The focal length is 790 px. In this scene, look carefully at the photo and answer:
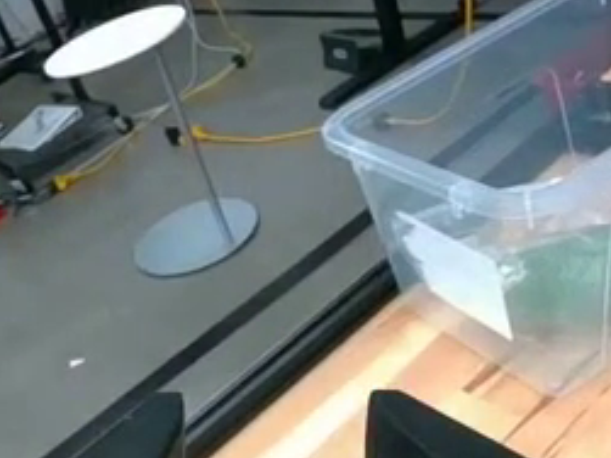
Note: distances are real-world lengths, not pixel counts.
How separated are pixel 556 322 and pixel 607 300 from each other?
0.031 meters

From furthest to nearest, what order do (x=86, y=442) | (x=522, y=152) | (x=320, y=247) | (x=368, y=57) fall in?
(x=368, y=57), (x=320, y=247), (x=86, y=442), (x=522, y=152)

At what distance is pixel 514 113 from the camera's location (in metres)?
0.586

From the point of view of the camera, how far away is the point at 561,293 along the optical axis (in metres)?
0.431

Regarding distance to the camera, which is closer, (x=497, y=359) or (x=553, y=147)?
(x=497, y=359)

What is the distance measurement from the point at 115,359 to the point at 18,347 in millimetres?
379

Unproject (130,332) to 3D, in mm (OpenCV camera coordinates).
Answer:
(-483, 284, 2112)

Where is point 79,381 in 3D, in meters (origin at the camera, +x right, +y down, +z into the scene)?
(-0.594, 0.398, 1.984)

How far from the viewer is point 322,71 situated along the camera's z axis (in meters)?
3.371

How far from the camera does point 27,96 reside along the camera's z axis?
3868 millimetres

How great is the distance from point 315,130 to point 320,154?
19.2 cm

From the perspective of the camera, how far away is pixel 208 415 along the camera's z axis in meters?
0.505

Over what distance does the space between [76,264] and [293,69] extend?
1.433 m

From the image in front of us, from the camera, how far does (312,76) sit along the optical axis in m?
3.353

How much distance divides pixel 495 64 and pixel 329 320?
20.5 cm

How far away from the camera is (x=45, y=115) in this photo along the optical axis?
11.094ft

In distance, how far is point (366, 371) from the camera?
1.749ft

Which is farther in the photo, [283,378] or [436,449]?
[283,378]

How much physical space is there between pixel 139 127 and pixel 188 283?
4.445 feet

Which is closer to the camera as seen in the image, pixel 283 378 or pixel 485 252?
pixel 485 252

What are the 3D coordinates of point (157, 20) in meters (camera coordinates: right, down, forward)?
(-0.396, -0.546, 2.093)

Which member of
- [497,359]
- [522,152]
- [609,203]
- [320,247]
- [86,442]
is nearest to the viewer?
[609,203]

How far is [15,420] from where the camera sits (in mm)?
1909
